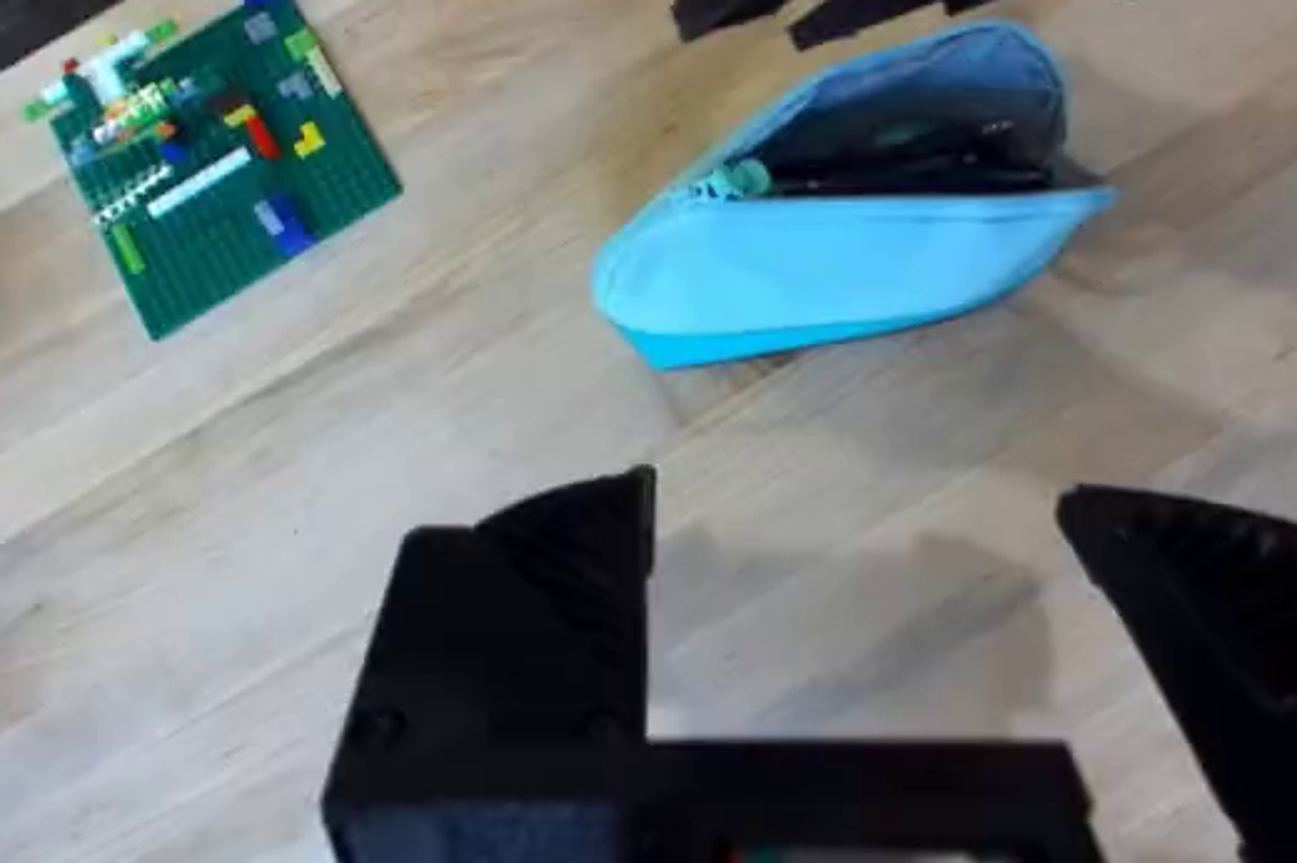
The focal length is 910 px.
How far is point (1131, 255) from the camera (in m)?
0.453
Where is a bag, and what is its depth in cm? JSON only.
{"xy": [864, 203], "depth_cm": 36.9}
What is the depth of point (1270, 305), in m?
0.441
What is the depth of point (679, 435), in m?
0.460
